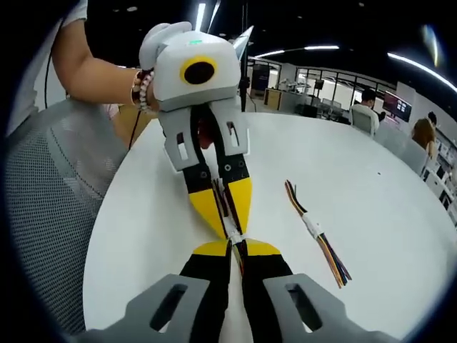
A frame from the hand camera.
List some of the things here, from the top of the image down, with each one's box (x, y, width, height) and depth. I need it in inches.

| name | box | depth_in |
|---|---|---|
| beaded bracelet | [131, 70, 23, 42] | 5.5 |
| white office chair | [318, 99, 13, 19] | 159.6 |

